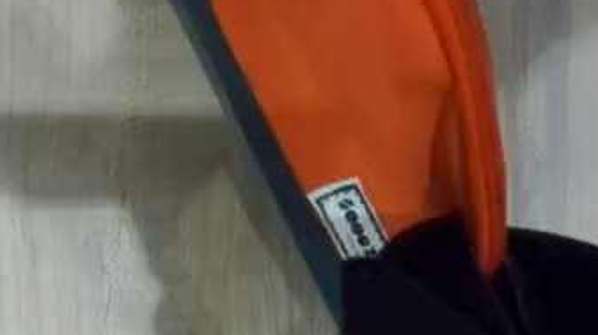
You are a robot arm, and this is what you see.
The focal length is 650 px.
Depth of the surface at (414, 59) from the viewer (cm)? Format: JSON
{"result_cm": 18.1}
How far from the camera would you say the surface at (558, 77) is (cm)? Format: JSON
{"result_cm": 30.3}
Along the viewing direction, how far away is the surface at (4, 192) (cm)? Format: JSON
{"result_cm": 23.8}
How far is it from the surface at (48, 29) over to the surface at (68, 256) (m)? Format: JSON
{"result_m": 0.085}
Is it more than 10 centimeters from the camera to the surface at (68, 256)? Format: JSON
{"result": true}
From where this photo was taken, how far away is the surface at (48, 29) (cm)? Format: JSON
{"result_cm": 24.7}
